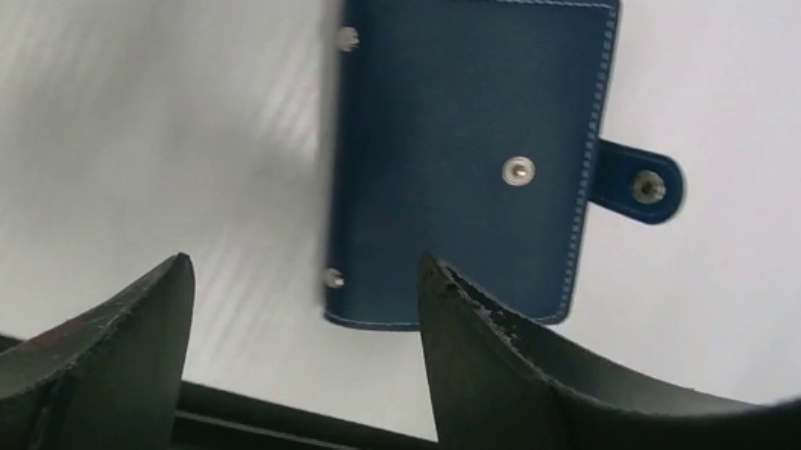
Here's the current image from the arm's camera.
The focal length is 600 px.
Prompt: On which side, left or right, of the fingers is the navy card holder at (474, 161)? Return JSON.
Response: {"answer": "right"}

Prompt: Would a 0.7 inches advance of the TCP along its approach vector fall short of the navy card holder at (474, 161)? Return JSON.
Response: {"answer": true}

